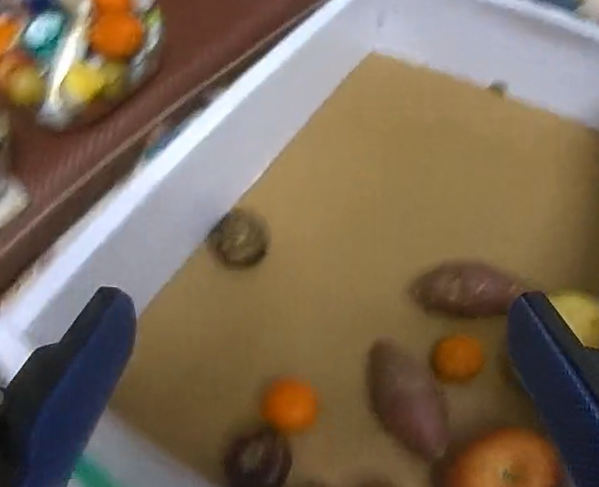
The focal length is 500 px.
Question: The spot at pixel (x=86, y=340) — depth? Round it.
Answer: 4 in

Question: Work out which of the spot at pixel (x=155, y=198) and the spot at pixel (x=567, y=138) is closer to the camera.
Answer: The spot at pixel (x=155, y=198)

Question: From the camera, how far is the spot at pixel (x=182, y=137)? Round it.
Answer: 12 in

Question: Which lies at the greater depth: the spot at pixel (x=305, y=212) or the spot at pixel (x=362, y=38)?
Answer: The spot at pixel (x=362, y=38)

